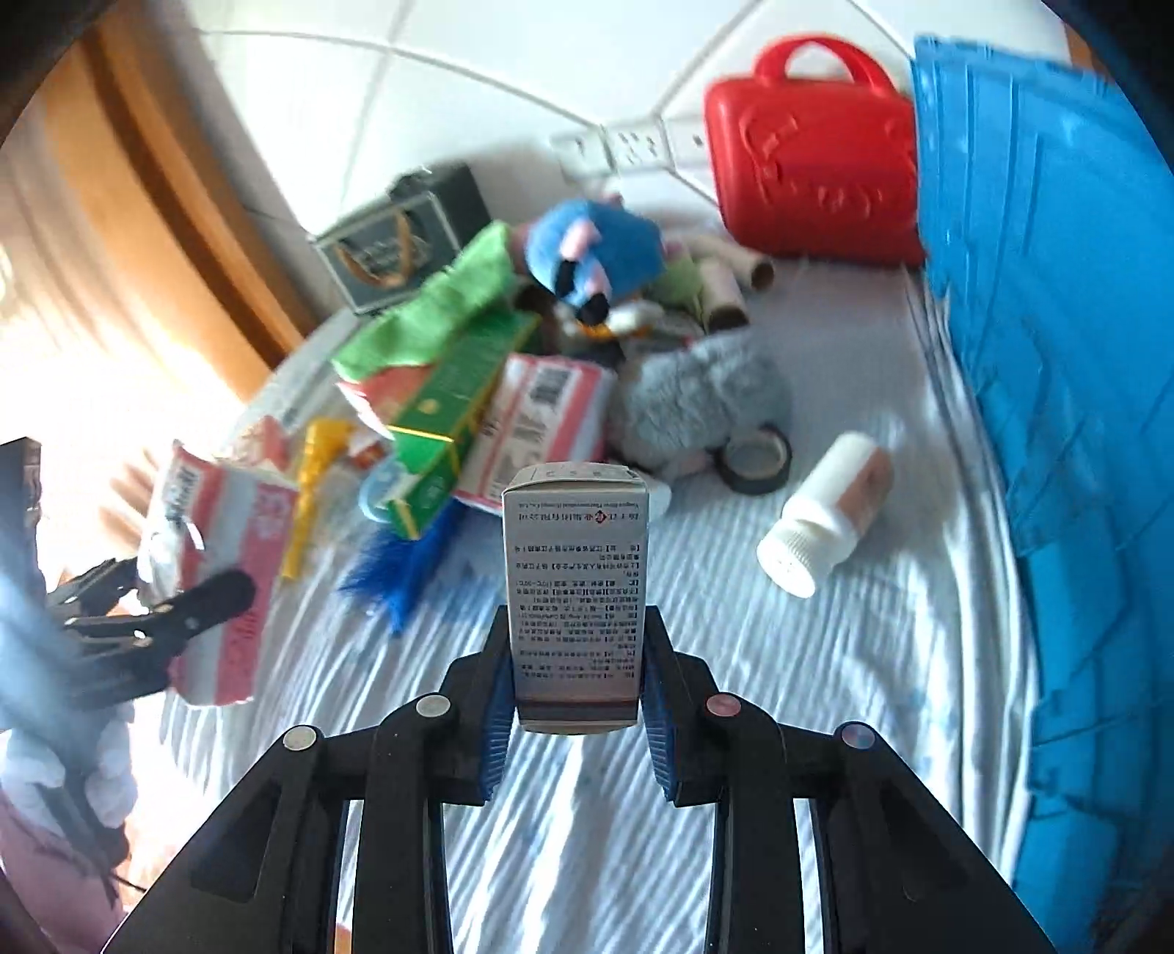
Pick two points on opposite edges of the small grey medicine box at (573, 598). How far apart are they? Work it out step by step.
True size: about 3.0 cm
Edges: (507, 598), (645, 598)
Apparent size = 645 - 507 = 138 px
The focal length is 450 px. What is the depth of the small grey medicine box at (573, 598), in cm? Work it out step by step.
Distance from the camera = focal length * true size / apparent size = 450 * 3.0 / 138 = 9.8 cm
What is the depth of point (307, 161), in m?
0.524
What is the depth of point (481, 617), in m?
0.306
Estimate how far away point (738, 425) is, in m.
0.284
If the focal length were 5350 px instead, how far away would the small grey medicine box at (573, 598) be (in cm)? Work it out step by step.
Distance from the camera = focal length * true size / apparent size = 5350 * 3.0 / 138 = 116.3 cm
